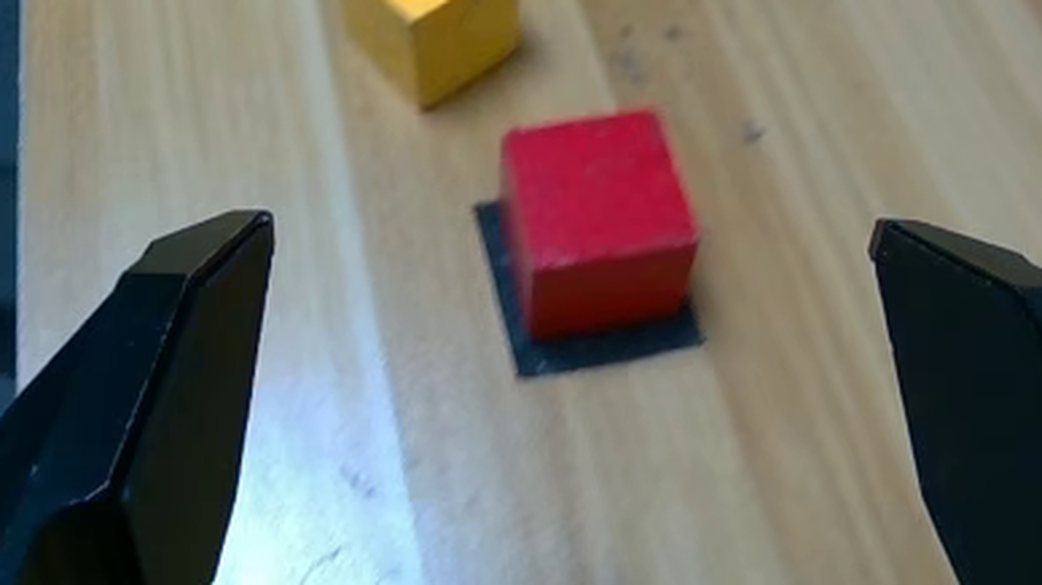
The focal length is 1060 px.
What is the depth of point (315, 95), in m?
0.31
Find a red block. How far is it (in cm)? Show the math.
Location: (592, 194)
Endpoints: (583, 121), (617, 325)
Size in pixels = sqrt((617 - 583)**2 + (325 - 121)**2) = 207 px
Physical size ~ 5.2 cm
Distance = focal length * physical size / size in pixels = 1060 * 5.2 / 207 = 26.6 cm
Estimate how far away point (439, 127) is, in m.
0.31
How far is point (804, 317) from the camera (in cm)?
27.0
